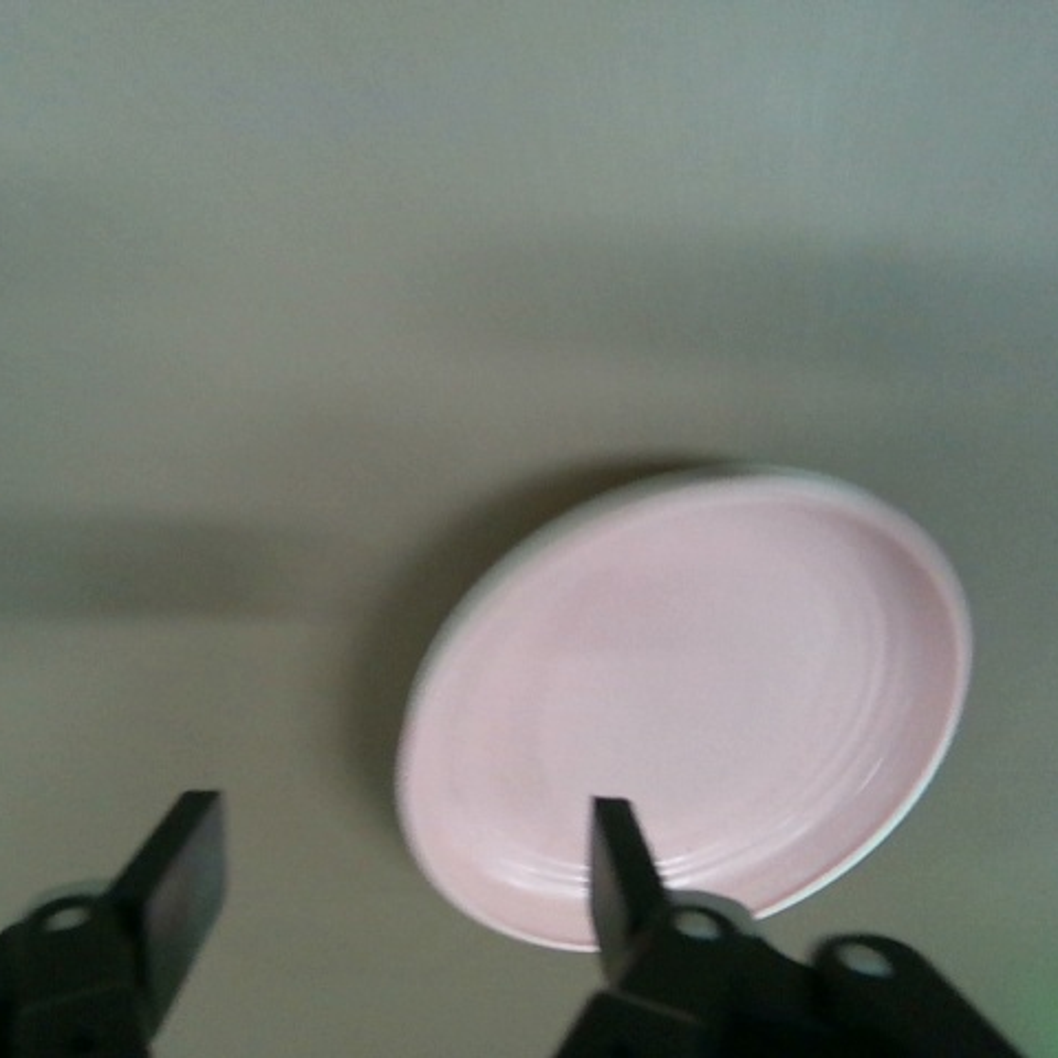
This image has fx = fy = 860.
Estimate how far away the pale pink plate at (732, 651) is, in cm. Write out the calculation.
True size ≈ 19.8 cm
Edge pixels: (400, 756), (969, 645)
Size in pixels = √((969 − 400)² + (756 − 645)²) = 580 px
Depth = focal length × true size / size in pixels = 860 × 19.8 / 580 = 29.4 cm
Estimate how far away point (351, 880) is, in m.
0.331
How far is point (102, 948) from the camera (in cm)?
10.6
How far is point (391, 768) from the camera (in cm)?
31.0
